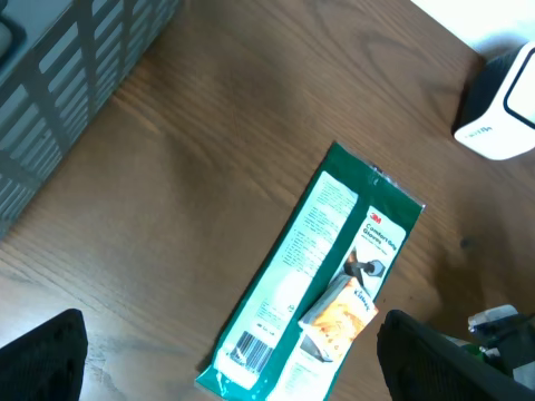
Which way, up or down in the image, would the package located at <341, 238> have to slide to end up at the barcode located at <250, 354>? Down
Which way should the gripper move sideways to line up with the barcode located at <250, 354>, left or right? Right
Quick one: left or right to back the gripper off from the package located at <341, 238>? Left
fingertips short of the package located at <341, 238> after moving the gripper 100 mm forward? Yes
